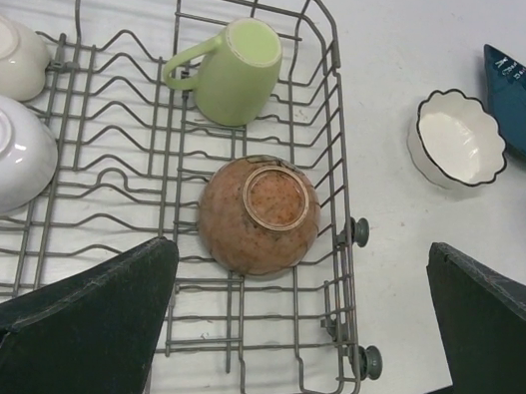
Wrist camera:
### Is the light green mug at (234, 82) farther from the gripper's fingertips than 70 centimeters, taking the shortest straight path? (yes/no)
no

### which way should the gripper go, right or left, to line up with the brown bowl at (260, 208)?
left

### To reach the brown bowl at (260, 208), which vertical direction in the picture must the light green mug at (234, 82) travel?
down

